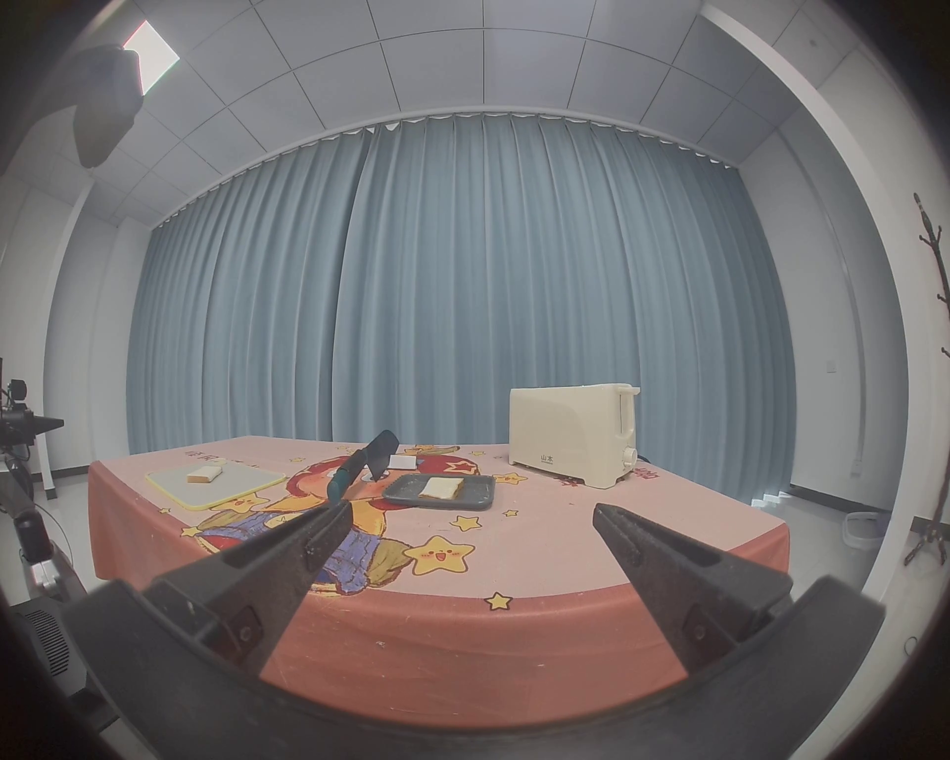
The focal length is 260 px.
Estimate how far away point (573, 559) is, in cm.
19.7
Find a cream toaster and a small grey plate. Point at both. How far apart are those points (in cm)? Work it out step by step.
Cream toaster: at (575, 431), depth: about 39.2 cm
Small grey plate: at (476, 495), depth: about 34.7 cm
Offset across the image: about 17.7 cm
Depth offset = 39.2 - 34.7 = 4.5 cm
Straight-line distance = sqrt(offset across the image^2 + depth offset^2) = sqrt(17.7^2 + 4.5^2) = 18.3 cm
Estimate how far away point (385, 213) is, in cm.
126.9
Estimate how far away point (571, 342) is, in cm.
123.3
